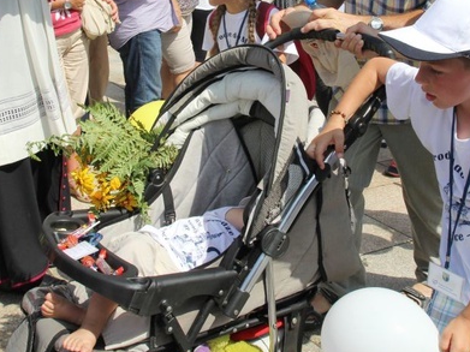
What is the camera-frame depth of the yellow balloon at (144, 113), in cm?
382.6
